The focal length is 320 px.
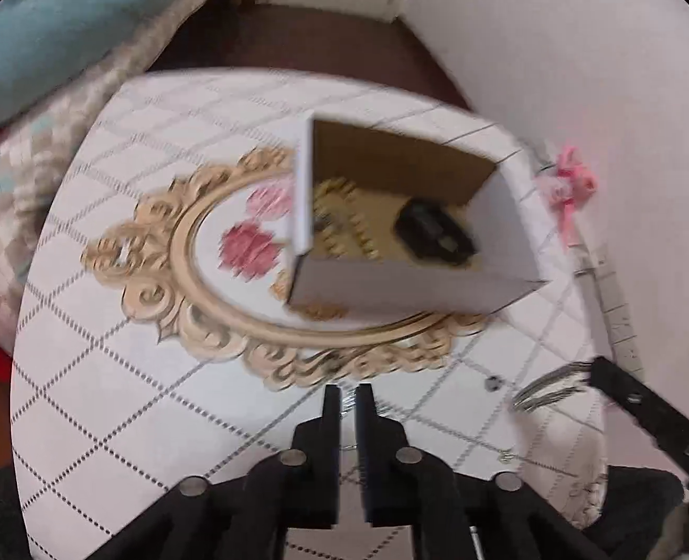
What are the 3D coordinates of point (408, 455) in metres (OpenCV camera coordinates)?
(0.017, 0.046, 0.075)

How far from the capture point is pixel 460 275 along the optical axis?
0.184m

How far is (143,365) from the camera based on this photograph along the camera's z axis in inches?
6.83

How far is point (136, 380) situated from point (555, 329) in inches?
14.68

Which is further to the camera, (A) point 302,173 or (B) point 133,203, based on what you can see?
(B) point 133,203

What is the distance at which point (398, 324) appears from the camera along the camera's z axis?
0.235 meters

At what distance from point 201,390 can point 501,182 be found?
286mm

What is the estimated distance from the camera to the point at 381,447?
0.083 meters

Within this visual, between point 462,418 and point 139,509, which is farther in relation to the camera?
point 462,418

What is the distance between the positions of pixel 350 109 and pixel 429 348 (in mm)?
274

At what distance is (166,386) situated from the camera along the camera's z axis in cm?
17.3

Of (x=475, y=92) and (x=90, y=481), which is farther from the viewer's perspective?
(x=475, y=92)

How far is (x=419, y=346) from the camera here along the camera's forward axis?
232 millimetres

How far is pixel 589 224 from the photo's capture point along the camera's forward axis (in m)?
0.713

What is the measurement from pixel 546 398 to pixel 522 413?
2.5 cm

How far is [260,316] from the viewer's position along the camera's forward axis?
210 mm

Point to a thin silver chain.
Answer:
(349, 401)

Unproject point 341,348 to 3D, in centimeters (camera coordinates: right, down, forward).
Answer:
(-0.2, 4.6, 21.5)
